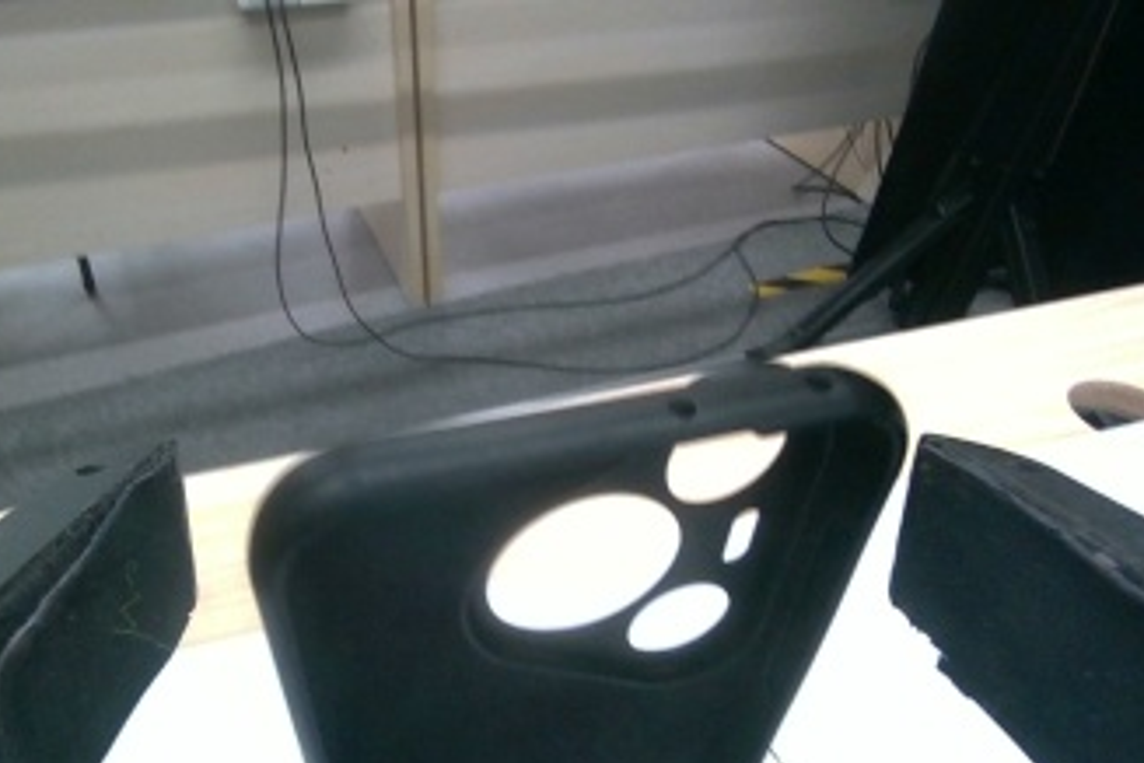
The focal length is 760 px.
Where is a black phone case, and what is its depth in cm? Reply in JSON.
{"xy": [488, 729], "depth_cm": 11.3}
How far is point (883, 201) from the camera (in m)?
1.30
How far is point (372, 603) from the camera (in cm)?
8.8
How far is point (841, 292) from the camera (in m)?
1.40
